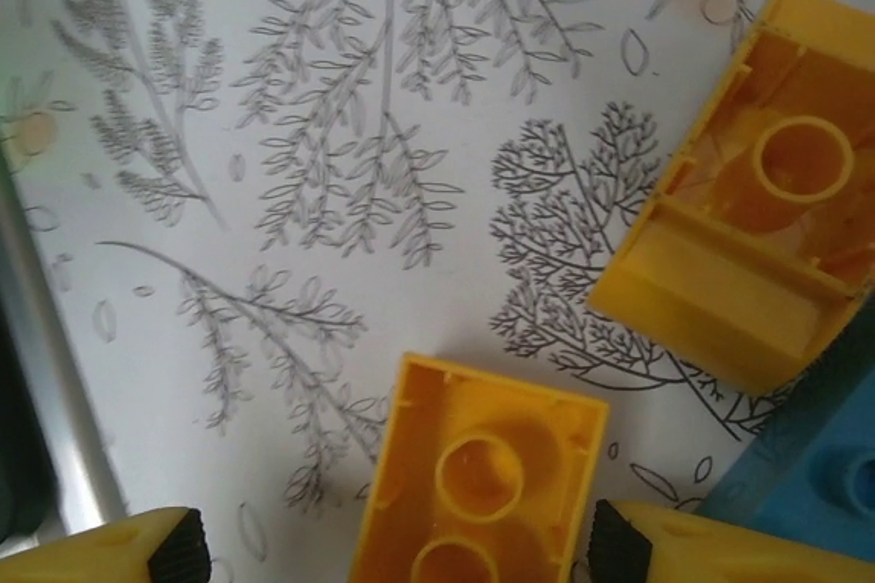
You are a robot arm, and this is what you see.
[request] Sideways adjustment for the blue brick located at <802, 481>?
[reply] Maybe 2.3 in to the right.
